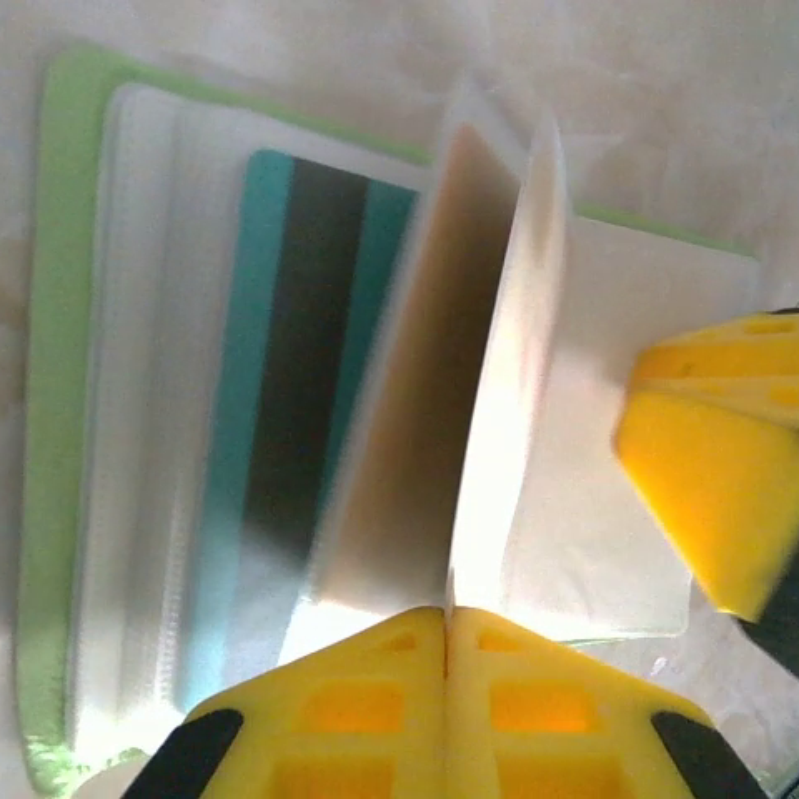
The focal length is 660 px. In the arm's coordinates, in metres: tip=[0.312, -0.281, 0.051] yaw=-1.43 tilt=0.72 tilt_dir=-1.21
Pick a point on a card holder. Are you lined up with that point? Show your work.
Card holder: at (60, 416)
Going straight down, the gripper lands at: (356, 576)
Gap right in the image: about -0.037 m
Gap up in the image: about 0.032 m
Image right, in the arm's axes = (cos(yaw), sin(yaw)) = (cos(-1.43), sin(-1.43)) = (0.140, -0.990)
Image up, in the arm's axes = (-sin(yaw), cos(yaw)) = (0.990, 0.140)
Move = gap right * image right + gap up * image up = -0.037 * (0.140, -0.990) + 0.032 * (0.990, 0.140) = (0.026, 0.041) m
Goal = tip + move = (0.312, -0.281) + (0.026, 0.041) = (0.338, -0.240) m
Distance to move = sqrt(0.026^2 + 0.041^2) = 0.049 m
Lined up (within 0.02 m)? 0.049 >= 0.02, so no
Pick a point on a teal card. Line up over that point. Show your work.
Teal card: at (277, 400)
Going straight down, the gripper lands at: (356, 576)
Gap right in the image: about -0.007 m
Gap up in the image: about 0.030 m
Image right, in the arm's axes = (cos(yaw), sin(yaw)) = (cos(-1.43), sin(-1.43)) = (0.140, -0.990)
Image up, in the arm's axes = (-sin(yaw), cos(yaw)) = (0.990, 0.140)
Move = gap right * image right + gap up * image up = -0.007 * (0.140, -0.990) + 0.030 * (0.990, 0.140) = (0.029, 0.011) m
Goal = tip + move = (0.312, -0.281) + (0.029, 0.011) = (0.341, -0.270) m
Distance to move = sqrt(0.029^2 + 0.011^2) = 0.031 m
Lined up before the move (within 0.02 m)? 0.031 >= 0.02, so no
